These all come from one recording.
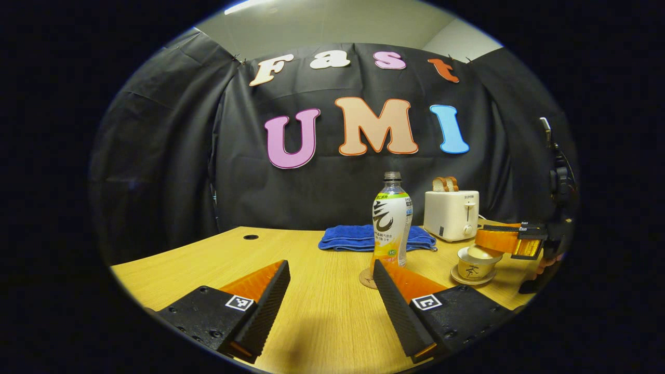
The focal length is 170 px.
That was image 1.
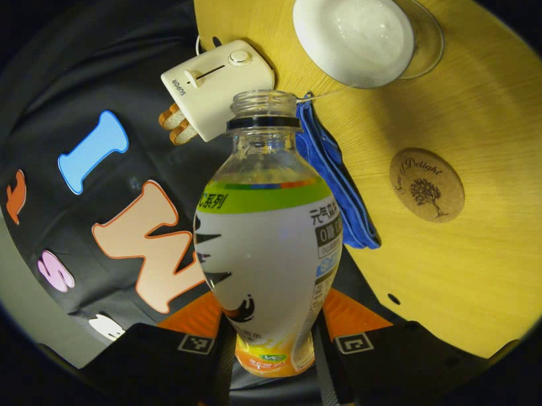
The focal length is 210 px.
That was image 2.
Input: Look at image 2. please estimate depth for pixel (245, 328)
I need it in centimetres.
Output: Estimated at 8.0 cm.
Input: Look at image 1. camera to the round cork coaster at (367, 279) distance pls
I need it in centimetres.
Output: The depth is 26.0 cm.
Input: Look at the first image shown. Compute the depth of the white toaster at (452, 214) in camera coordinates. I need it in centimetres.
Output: Maybe 39.6 cm.
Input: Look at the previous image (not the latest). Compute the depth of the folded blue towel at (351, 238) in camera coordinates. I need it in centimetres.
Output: 45.7 cm, roughly.
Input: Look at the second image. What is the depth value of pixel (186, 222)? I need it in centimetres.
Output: Approximately 56.9 cm.
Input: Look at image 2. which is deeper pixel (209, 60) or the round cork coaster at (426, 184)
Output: Pixel (209, 60) is further away.
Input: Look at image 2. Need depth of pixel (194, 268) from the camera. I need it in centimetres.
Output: Approximately 56.9 cm.
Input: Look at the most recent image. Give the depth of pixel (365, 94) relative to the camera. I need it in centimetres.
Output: About 18.1 cm.
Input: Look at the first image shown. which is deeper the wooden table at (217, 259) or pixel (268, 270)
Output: The wooden table at (217, 259), I'd say.
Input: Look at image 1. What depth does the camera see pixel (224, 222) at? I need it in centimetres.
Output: 69.6 cm from the camera.
